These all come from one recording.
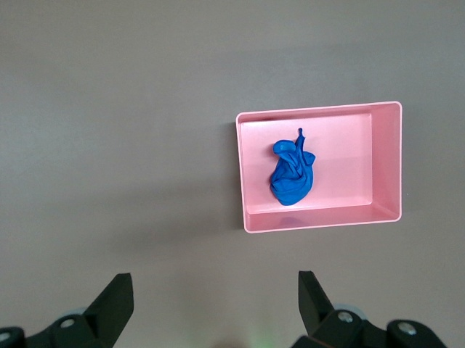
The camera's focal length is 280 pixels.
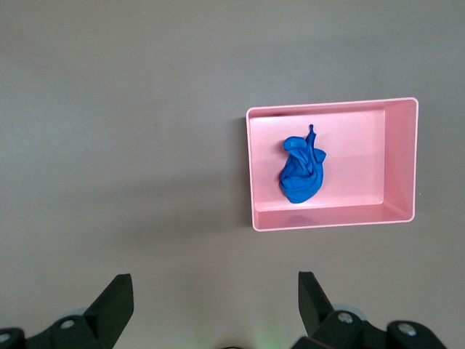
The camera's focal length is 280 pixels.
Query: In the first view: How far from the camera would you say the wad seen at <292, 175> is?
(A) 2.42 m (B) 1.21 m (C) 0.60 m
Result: C
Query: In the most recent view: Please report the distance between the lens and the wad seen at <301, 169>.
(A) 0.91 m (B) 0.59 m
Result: B
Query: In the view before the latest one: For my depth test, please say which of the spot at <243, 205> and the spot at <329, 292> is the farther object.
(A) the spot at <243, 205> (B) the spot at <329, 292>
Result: B
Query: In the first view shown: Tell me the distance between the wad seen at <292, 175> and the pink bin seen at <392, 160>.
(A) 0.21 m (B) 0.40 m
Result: A
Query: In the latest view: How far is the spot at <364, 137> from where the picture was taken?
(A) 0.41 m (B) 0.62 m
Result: B
